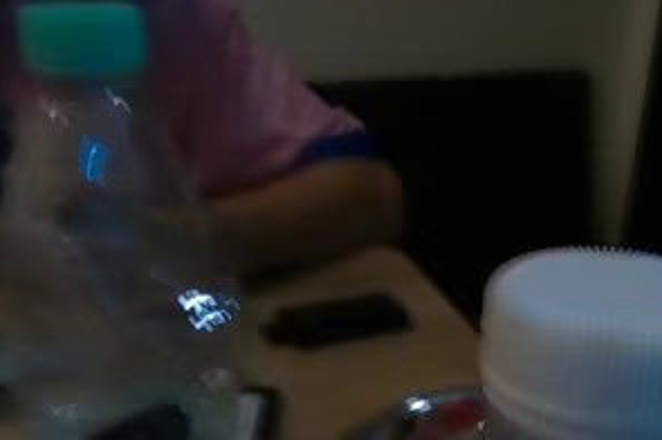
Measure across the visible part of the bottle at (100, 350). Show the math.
Physical size ≈ 6.0 cm
Edges: (13, 362), (233, 332)
Size in pixels = √((233 − 13)² + (362 − 332)²) = 222 px
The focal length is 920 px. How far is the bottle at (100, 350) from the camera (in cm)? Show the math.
Depth = focal length × physical size ÷ size in pixels = 920 × 6.0 ÷ 222 = 24.9 cm
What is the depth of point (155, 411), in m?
0.097
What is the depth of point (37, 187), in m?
0.236
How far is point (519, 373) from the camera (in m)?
0.110
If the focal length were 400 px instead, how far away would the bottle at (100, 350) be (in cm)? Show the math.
Depth = focal length × physical size ÷ size in pixels = 400 × 6.0 ÷ 222 = 10.8 cm
